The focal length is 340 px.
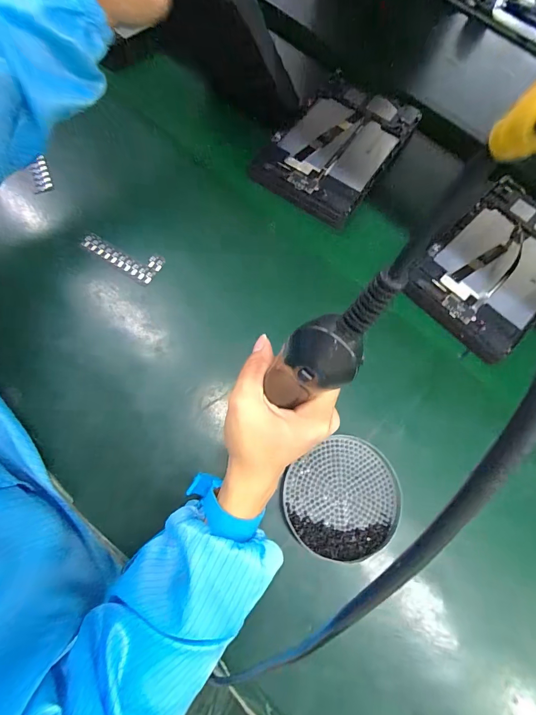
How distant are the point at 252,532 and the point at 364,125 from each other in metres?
0.529

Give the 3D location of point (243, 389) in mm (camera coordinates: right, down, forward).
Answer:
(-17, 22, 239)

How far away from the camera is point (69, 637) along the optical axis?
26.5 cm

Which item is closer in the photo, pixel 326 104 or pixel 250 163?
pixel 250 163

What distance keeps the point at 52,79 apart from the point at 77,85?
0.022 m

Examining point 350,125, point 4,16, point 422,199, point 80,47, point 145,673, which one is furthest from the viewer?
point 422,199

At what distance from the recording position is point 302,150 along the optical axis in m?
0.454

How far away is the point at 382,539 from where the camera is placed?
325 millimetres

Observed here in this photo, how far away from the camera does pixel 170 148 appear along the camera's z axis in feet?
1.471

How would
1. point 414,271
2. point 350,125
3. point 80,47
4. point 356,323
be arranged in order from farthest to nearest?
point 350,125 → point 414,271 → point 80,47 → point 356,323

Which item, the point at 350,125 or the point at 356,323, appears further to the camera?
the point at 350,125

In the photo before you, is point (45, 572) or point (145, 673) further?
point (45, 572)

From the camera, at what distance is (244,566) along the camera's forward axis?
23.8cm

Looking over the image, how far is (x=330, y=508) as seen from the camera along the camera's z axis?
0.335m

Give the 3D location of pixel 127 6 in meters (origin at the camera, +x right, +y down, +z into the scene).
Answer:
(-0.119, -0.299, 0.292)

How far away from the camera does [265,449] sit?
24.1 cm

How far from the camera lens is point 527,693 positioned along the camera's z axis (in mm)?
302

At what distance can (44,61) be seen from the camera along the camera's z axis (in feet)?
0.976

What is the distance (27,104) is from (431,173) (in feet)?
1.822

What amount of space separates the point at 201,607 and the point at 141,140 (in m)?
0.508

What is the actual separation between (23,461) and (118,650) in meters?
0.168

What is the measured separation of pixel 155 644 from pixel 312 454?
19.4 cm

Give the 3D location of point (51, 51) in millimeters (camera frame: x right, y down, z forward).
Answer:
(-186, -263, 294)
